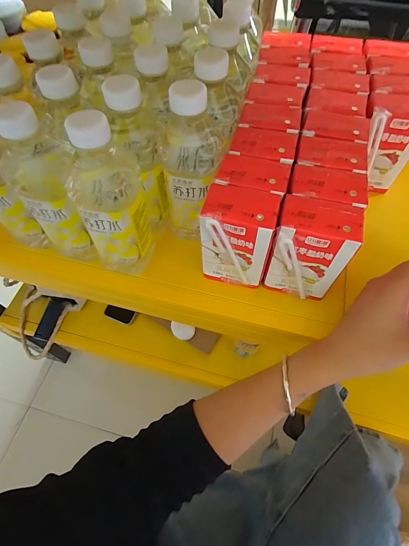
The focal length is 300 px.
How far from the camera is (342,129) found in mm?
302

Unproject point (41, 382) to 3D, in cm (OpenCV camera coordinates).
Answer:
(-54.2, 36.4, 98.3)

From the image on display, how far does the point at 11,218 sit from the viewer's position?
31.2 centimetres

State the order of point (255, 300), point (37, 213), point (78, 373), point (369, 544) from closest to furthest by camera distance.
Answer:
point (37, 213) → point (369, 544) → point (255, 300) → point (78, 373)

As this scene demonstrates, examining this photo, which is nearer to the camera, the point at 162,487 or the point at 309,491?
the point at 162,487

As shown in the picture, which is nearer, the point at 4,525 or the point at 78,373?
the point at 4,525

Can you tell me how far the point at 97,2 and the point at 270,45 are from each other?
0.726 feet

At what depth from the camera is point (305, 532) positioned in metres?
0.35

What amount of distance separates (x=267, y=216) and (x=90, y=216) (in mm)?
156

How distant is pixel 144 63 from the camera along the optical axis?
27.9 cm

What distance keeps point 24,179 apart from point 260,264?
9.05 inches

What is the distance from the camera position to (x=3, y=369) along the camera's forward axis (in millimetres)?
1493

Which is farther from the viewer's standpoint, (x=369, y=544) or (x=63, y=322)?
(x=63, y=322)

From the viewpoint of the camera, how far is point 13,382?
152.1 cm

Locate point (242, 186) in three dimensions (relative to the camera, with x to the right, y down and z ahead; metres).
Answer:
(0.034, -0.077, 0.263)

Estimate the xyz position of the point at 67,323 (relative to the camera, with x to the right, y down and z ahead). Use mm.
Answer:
(-324, 118, 695)

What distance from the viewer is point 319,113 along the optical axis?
317 millimetres

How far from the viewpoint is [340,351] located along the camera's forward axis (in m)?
0.26

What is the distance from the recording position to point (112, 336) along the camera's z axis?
0.68 meters

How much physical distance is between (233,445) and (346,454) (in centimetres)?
22.8

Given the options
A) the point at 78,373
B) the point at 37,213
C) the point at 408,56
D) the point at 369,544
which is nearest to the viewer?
the point at 37,213

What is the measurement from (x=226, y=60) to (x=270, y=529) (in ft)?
1.75

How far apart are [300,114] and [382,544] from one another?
0.49 meters
